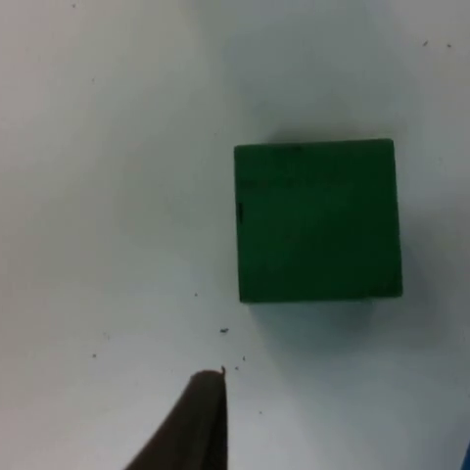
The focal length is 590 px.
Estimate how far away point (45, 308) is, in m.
0.227
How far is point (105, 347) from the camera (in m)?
0.225
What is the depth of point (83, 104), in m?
0.234
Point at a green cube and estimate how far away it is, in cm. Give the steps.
Location: (318, 239)
Opposite edges: (237, 225), (397, 218)
Size in the image = sqrt((397 - 237)**2 + (225 - 218)**2) = 160 px
Physical size ~ 4.8 cm
Depth = focal length * physical size / size in the image = 590 * 4.8 / 160 = 17.7 cm
